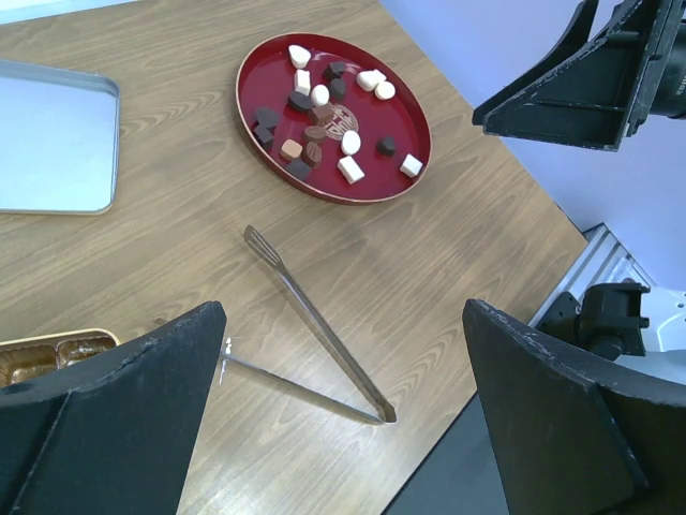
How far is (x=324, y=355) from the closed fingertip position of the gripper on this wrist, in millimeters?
339

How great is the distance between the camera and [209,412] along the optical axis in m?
0.41

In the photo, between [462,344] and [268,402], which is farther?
[462,344]

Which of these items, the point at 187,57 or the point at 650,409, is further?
the point at 187,57

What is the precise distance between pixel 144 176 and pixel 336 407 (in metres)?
0.34

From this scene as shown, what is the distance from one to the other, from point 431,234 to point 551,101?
0.34m

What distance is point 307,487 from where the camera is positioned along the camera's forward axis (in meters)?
0.41

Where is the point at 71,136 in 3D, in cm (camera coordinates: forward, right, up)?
(46.2, -30.7, 13.8)

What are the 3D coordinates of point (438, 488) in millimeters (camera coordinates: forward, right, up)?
(462, 103, -253)

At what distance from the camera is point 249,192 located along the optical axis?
520 mm

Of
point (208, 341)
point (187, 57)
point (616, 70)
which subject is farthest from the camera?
point (187, 57)

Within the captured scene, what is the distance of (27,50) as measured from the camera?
48.3 cm

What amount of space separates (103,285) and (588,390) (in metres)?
0.45

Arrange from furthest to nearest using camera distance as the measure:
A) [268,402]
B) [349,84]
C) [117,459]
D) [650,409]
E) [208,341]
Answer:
[349,84] → [268,402] → [208,341] → [117,459] → [650,409]

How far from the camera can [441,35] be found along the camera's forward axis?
0.80 metres

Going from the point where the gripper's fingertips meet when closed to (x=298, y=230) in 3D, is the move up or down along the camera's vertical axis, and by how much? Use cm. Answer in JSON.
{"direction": "up", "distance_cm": 5.6}

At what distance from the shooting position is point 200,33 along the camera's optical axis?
59.4cm

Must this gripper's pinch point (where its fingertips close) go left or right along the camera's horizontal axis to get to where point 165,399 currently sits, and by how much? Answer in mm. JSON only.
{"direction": "left", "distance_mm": 43}

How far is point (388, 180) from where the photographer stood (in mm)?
608

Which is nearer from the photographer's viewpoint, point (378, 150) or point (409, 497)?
point (409, 497)

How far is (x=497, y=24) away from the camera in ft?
2.37

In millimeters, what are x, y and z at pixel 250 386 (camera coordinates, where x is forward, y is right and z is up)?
(431, -100, -130)

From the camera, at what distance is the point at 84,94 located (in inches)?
19.18

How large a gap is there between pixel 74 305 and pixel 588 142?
0.46 meters

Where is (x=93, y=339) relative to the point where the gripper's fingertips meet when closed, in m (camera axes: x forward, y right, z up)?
(0.203, -0.213, -0.049)

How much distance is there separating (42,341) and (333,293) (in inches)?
11.45

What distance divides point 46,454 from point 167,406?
41 mm
